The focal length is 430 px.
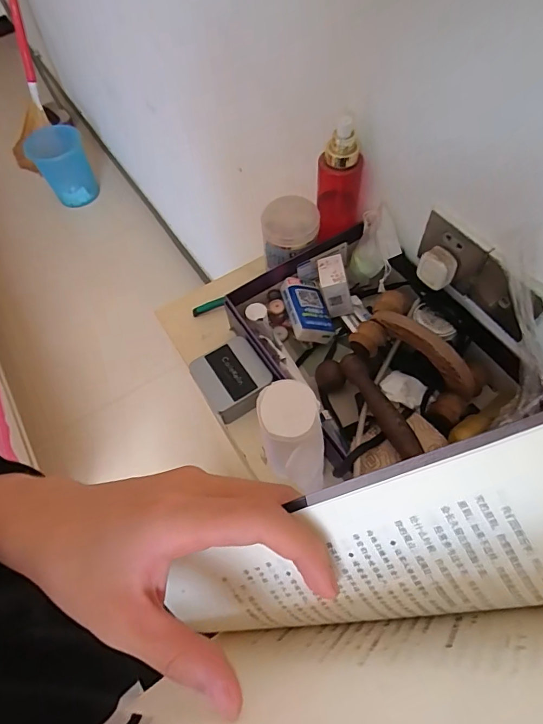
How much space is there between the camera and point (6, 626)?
241mm

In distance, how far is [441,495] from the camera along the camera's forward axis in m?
0.170

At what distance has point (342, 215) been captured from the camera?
647 mm

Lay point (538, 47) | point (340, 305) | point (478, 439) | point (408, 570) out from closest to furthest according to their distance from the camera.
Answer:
point (478, 439), point (408, 570), point (538, 47), point (340, 305)

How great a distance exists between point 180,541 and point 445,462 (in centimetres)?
11.1

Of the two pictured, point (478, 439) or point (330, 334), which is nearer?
point (478, 439)

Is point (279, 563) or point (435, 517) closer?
point (435, 517)

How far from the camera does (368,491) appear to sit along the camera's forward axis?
7.06 inches

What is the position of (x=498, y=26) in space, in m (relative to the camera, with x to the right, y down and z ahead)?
(0.230, -0.339, 0.434)

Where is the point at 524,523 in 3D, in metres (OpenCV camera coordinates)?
(0.097, 0.062, 0.164)

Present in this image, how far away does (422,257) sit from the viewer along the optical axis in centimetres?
53.8

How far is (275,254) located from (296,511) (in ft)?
1.635

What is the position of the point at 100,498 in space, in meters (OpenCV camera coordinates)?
(-0.086, 0.069, 0.215)

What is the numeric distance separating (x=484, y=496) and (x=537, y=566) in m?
0.037

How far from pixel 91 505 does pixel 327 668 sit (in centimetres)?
13.3

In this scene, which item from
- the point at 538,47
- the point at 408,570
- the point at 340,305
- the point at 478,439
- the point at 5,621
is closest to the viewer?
the point at 478,439

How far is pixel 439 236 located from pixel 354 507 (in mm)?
435

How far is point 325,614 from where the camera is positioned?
209mm

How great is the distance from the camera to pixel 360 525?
185mm

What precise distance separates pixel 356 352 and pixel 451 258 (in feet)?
0.526

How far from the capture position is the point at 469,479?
0.165 m

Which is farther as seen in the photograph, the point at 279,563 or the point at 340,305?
the point at 340,305

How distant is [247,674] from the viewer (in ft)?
0.669
